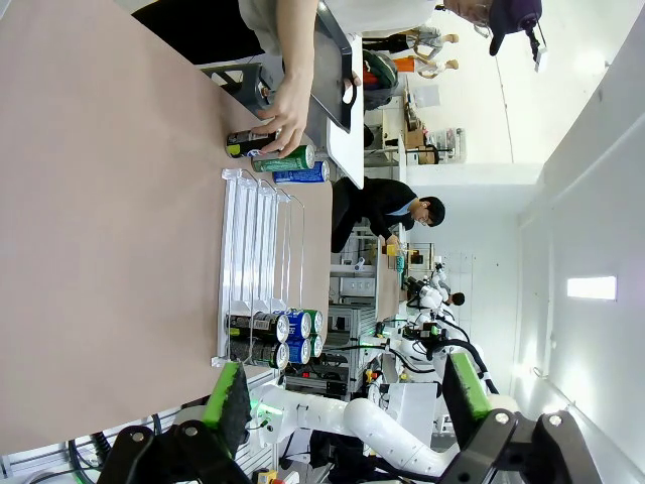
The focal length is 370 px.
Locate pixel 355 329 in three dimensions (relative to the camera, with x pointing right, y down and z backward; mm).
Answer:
(249, 610, -2662)

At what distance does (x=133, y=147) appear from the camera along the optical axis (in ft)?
1.51

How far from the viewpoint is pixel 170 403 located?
0.53 metres

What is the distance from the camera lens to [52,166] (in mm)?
337

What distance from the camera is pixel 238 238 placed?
28.33 inches

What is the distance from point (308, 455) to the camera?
245.0cm

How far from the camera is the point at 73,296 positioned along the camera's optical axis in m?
0.37

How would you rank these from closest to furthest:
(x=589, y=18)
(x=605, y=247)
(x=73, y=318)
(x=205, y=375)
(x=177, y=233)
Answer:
(x=73, y=318), (x=177, y=233), (x=205, y=375), (x=605, y=247), (x=589, y=18)

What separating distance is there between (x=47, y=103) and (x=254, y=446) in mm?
1116

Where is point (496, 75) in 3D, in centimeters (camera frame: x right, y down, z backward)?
(263.1, -258.9, -464.6)

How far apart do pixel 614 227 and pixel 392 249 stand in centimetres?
176.0

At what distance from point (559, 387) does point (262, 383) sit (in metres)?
3.33

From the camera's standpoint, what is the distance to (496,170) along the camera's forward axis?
12.270ft

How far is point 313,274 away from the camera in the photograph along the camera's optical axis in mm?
1126

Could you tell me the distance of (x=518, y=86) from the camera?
449.6 centimetres

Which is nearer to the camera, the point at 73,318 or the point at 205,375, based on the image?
the point at 73,318

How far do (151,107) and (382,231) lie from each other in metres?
2.40

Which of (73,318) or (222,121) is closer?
(73,318)

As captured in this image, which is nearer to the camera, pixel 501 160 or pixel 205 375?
pixel 205 375

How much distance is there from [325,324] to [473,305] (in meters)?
4.43

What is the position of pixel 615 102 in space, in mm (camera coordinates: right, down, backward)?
(2059, -1014, -1807)

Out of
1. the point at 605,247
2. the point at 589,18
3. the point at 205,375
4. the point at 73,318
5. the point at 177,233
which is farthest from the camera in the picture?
the point at 589,18

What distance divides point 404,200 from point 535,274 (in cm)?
263.0
